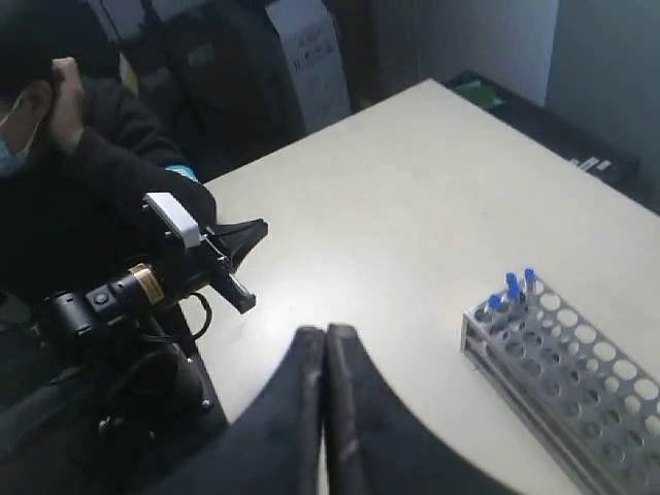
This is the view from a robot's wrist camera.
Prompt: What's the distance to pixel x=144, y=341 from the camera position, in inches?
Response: 22 in

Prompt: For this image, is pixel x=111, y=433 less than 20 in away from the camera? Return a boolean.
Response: false

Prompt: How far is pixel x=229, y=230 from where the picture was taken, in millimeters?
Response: 596 mm

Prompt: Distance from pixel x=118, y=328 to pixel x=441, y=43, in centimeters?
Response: 160 cm

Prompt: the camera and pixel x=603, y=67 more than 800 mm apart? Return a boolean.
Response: true

